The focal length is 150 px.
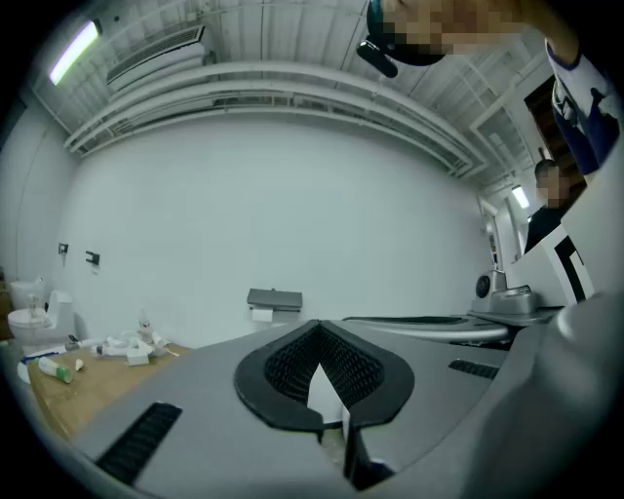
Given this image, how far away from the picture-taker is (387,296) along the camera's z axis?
0.897 metres

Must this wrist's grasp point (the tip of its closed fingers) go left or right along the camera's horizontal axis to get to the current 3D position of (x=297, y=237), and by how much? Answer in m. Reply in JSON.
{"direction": "left", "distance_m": 0.113}

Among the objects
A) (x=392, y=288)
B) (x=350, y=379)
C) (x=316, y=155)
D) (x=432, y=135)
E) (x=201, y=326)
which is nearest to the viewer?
(x=350, y=379)

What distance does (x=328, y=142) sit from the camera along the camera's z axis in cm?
108.3

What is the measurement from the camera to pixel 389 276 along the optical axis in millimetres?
923

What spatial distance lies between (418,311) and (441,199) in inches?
45.15

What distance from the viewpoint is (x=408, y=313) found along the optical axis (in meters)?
0.900

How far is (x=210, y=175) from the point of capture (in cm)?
86.5

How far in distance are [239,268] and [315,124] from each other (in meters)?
1.374

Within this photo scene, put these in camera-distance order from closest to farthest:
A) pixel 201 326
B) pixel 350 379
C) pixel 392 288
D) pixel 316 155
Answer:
pixel 350 379
pixel 201 326
pixel 392 288
pixel 316 155

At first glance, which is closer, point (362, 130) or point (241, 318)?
point (241, 318)

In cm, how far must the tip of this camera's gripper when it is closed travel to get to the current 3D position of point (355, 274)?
82.0

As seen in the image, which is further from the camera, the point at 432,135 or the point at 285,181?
the point at 432,135

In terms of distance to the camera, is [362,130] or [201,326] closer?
[201,326]

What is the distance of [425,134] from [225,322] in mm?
2439

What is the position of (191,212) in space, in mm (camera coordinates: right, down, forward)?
(-821, -235, 796)

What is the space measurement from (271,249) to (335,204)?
1.682 feet

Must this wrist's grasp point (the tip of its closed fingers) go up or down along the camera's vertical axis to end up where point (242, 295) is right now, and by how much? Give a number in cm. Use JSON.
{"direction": "down", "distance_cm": 21.6}

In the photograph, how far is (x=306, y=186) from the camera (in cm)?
95.7

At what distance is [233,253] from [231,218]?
22.4 cm

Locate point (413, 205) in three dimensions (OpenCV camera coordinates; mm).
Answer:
(839, -369, 1096)

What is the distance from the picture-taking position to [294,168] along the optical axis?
0.975 metres

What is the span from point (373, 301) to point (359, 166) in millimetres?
1029

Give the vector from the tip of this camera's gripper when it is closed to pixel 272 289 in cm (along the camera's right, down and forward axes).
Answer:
(-24.8, 18.0, 68.1)

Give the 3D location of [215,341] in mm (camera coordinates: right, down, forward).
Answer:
(-579, 545, 678)

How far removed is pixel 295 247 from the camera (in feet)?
2.824

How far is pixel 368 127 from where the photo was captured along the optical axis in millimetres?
1247
